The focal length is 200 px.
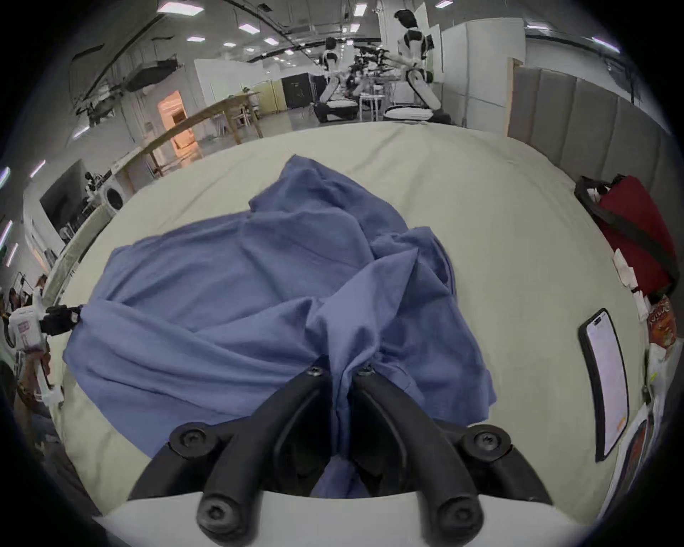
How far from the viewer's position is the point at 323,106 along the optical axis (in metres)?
2.479

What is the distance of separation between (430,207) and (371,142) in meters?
0.288

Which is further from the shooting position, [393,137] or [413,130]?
[413,130]

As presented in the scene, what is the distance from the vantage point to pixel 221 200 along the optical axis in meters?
0.298

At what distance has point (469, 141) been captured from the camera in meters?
0.405

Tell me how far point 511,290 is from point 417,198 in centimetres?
15.1

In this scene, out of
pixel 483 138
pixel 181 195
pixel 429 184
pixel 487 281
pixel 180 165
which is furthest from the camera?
pixel 180 165

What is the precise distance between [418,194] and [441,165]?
13.3cm

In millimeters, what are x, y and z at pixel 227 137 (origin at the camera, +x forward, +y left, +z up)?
(4276, 3255, 3850)

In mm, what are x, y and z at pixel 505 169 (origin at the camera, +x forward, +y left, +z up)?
(285, -331, 212)

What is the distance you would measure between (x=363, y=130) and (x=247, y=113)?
6.711 meters

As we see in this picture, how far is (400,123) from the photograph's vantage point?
560mm

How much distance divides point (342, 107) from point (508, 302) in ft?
11.561

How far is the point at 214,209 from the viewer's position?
0.280 meters

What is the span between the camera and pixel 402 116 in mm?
1537

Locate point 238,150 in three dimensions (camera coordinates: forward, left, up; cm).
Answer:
(58.6, 37.8, 45.2)

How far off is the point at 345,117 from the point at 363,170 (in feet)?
10.916

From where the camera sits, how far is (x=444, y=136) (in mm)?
428

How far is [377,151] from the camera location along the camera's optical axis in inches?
13.73

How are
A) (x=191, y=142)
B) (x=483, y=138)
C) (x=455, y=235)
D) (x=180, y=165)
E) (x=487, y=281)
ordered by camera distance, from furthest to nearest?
(x=191, y=142) > (x=180, y=165) > (x=483, y=138) > (x=455, y=235) > (x=487, y=281)

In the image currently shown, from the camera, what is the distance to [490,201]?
21.7cm

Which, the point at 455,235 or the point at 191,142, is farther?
the point at 191,142

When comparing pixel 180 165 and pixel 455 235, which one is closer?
pixel 455 235
